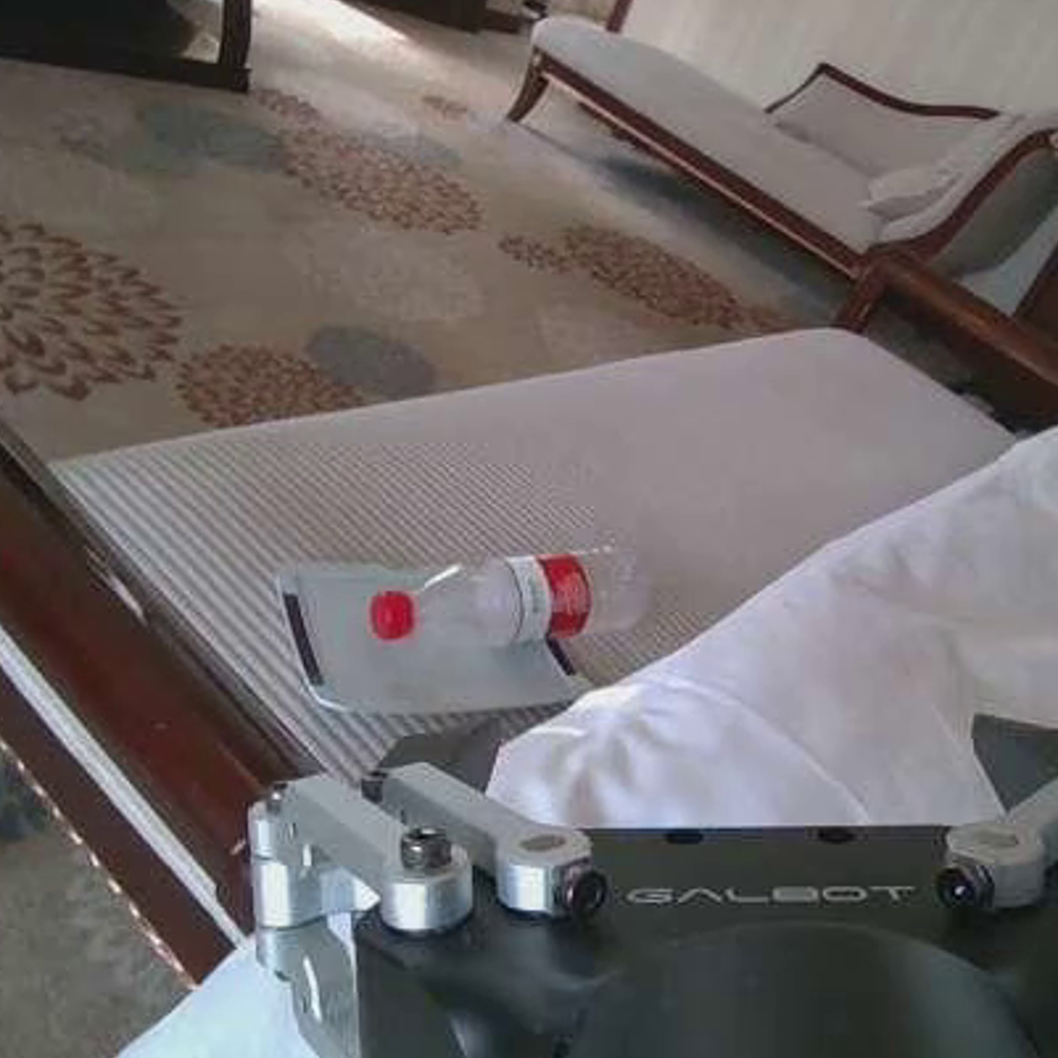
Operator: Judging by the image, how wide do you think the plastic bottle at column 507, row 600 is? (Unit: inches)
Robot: 2.4 in
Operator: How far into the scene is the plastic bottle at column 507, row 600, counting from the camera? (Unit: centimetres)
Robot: 71.8 cm
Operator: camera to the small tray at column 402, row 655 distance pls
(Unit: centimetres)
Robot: 68.6 cm
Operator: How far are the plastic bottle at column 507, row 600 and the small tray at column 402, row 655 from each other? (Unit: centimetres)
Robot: 7.9 cm
